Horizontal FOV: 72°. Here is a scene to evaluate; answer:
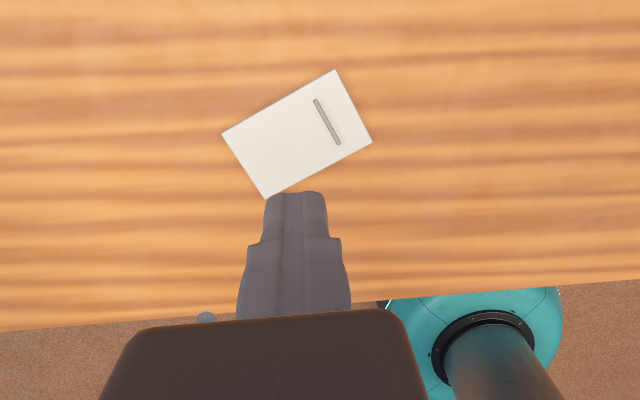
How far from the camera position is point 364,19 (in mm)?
264

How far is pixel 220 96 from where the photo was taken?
27.9 cm

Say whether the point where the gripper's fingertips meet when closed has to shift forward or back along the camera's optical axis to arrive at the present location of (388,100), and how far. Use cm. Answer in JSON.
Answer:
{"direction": "forward", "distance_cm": 11.6}

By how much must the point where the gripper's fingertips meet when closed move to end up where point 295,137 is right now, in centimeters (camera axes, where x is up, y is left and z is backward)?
(4.6, 0.7, -12.1)

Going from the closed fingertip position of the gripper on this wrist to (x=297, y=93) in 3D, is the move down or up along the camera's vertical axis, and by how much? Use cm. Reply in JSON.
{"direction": "up", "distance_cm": 7.2}

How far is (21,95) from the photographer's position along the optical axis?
0.27 metres

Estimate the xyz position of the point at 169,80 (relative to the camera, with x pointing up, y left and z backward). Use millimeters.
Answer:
(74, 93, -273)

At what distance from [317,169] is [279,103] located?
2.01 inches

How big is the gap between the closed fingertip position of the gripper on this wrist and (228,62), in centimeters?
14.4

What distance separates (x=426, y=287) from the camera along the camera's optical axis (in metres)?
0.35

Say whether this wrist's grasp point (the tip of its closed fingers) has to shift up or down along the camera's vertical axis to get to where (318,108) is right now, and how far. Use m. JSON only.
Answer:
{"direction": "up", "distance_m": 0.063}

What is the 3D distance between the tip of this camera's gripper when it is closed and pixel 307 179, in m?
0.14

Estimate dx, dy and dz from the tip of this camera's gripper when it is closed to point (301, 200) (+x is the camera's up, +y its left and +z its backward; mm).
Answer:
(4, -2, 11)

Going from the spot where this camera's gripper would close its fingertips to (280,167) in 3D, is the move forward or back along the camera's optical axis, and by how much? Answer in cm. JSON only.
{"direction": "forward", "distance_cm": 12.9}

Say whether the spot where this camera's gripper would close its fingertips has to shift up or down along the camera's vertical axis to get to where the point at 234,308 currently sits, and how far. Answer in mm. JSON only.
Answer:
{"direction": "down", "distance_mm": 81}

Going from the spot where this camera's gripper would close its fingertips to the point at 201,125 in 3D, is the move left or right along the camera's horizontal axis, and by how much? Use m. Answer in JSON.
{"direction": "left", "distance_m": 0.068}

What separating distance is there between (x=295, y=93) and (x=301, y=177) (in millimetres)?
57

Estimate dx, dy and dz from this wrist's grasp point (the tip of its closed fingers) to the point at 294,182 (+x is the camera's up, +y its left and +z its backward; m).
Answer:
(0.017, 0.009, -0.134)

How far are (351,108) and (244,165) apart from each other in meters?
0.08

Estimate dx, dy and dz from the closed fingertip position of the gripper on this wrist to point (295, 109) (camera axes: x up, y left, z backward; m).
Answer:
(0.062, 0.007, -0.113)
